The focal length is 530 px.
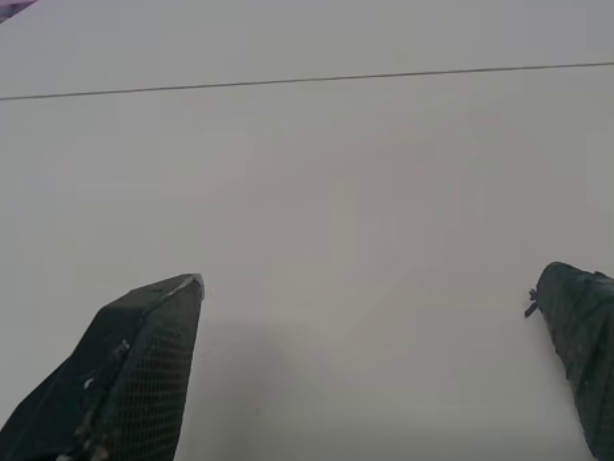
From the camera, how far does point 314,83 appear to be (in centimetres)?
21.0

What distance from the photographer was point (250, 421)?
0.325ft

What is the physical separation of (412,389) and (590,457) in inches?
1.27

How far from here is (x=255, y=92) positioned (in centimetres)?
21.3

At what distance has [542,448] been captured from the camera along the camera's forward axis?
0.087 meters

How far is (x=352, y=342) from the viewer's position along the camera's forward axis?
10.9cm

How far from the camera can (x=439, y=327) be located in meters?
0.108

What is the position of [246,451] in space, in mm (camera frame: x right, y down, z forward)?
(-11, 40, 94)

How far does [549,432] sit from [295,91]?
156mm

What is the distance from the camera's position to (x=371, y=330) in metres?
0.111

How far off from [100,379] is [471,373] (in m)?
0.067

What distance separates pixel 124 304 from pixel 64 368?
0.014m

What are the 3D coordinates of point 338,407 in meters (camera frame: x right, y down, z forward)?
(0.006, 0.034, 0.099)

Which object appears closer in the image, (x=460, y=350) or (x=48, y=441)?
(x=48, y=441)

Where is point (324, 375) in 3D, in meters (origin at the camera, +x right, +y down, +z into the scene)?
(0.004, 0.029, 0.105)

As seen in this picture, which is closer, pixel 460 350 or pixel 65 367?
pixel 65 367

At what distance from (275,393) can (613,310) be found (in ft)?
0.204

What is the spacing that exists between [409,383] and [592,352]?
0.035m

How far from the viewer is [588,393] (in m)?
0.079

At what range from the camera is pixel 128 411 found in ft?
0.214

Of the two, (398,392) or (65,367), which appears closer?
(65,367)
